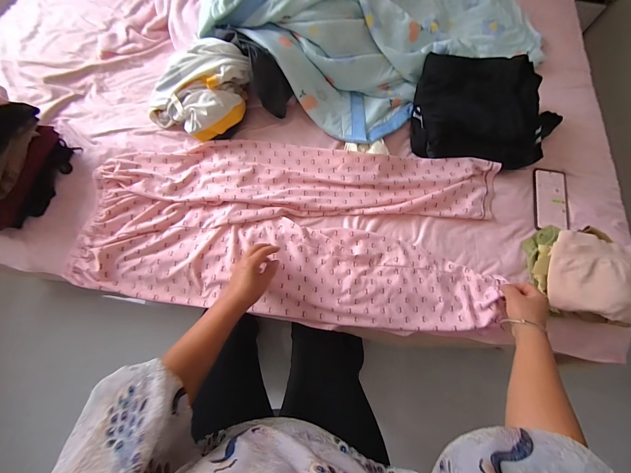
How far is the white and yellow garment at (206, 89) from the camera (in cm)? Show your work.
Endpoints: (204, 38), (203, 142)
Actual size ~ 24.4 cm
Size in the image = sqrt((204 - 203)**2 + (142 - 38)**2) = 104 px
Focal length ~ 280 px
Depth = focal length * actual size / size in the image = 280 * 24.4 / 104 = 65.7 cm
